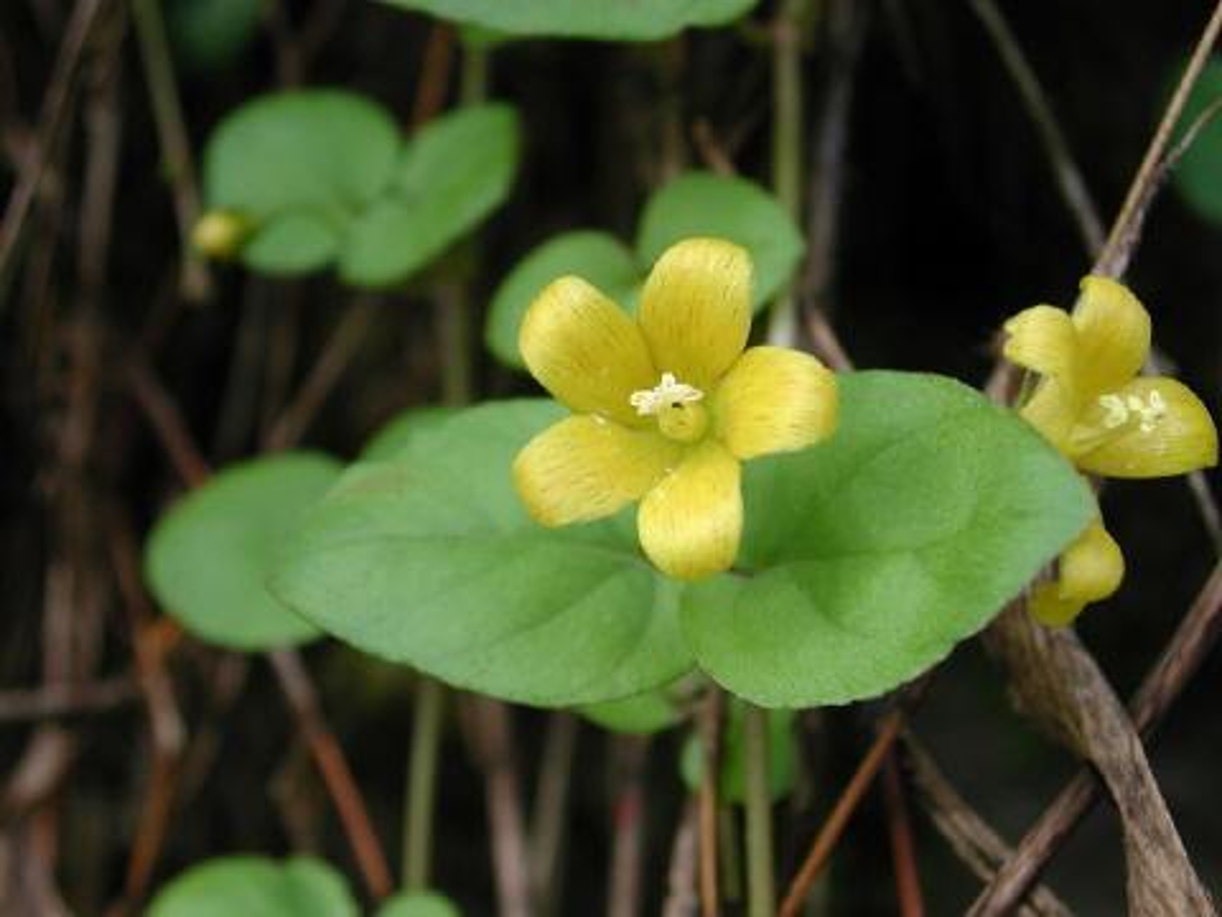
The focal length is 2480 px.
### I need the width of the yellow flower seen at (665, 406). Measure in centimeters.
1.8 cm

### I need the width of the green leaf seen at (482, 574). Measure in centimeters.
1.7 cm

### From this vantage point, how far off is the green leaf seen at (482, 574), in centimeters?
14.6 cm

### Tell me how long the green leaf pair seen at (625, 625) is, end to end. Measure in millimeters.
46 mm

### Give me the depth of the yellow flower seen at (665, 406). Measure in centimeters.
14.3 cm

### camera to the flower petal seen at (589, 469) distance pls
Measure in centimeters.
14.1 cm

